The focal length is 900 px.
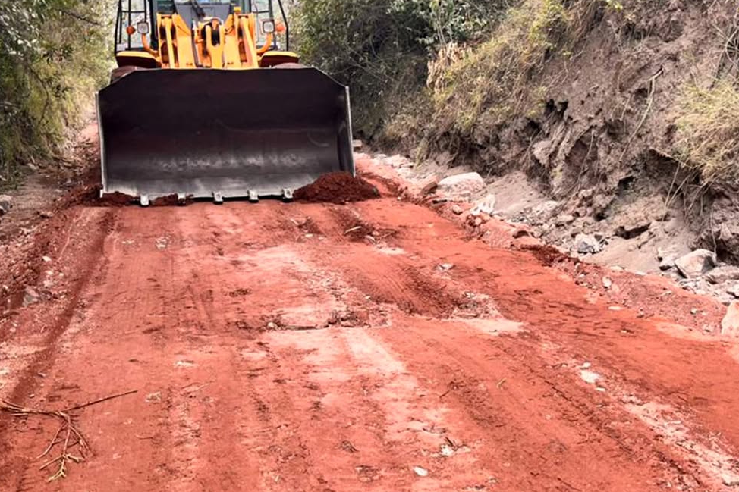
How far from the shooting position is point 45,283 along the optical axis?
6.85m

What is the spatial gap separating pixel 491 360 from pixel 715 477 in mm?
1612

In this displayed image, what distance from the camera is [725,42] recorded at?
7.59 metres

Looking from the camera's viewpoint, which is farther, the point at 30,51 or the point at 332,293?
the point at 30,51

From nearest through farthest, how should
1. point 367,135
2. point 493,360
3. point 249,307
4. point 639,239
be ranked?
point 493,360 < point 249,307 < point 639,239 < point 367,135

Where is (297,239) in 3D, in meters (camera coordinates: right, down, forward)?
(-0.64, -0.06, 8.20)

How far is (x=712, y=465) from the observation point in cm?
363

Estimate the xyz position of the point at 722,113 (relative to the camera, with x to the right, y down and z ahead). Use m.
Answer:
(2.78, -1.04, 6.92)

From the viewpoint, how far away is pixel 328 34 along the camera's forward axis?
56.8ft

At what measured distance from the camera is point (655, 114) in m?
7.98

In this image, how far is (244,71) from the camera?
10.2m

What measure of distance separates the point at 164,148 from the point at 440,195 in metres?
3.23

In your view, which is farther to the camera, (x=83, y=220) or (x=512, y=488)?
(x=83, y=220)

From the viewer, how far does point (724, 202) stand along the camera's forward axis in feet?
21.8

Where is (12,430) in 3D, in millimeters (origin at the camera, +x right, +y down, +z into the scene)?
(-1608, 830, 4231)

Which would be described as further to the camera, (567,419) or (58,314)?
(58,314)

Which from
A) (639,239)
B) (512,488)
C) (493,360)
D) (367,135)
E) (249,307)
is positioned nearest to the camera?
(512,488)

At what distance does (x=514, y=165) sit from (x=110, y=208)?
4.52m

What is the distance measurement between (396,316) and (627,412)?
198 cm

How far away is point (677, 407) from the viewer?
4276mm

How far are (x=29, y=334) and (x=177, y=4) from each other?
7.27m

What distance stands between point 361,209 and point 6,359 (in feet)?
15.9

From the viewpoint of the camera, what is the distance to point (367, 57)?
16952mm
